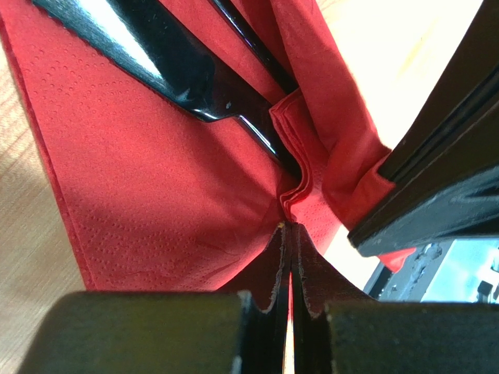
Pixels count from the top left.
<question>If the knife blade @ 132,30 were slid sideways to the nearer side edge of the photo, which edge would it reach, left or right?</question>
<answer>left</answer>
<question>If the image were rotated by four quarter turns, would the knife blade @ 132,30 sit on the left or right?</question>
<answer>left</answer>
